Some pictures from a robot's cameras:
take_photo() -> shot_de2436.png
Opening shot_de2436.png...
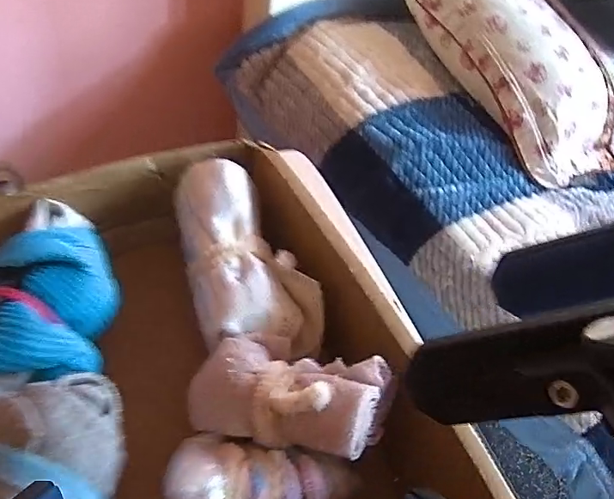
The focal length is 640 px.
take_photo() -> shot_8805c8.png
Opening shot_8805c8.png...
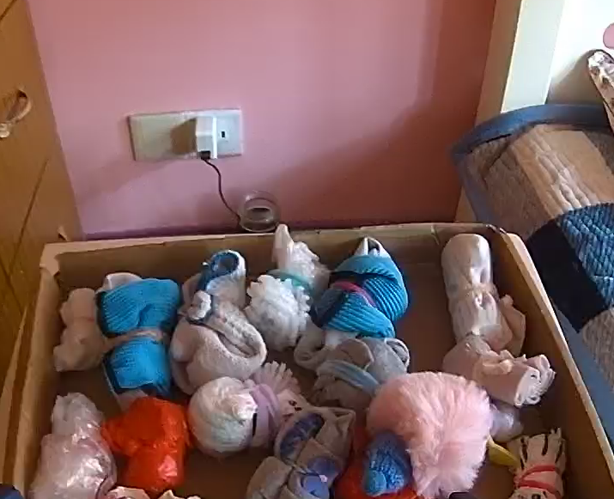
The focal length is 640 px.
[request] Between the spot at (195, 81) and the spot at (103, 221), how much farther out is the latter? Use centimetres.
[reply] 14.2
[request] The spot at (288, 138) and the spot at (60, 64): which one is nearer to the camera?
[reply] spot at (60, 64)
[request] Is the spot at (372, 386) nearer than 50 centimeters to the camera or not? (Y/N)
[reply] Y
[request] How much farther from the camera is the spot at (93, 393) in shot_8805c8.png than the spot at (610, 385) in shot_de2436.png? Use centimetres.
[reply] 27.6
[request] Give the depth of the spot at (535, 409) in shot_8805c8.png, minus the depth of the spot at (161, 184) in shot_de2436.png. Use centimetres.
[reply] 8.8
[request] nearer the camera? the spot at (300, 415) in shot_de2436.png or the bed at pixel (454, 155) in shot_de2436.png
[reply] spot at (300, 415) in shot_de2436.png
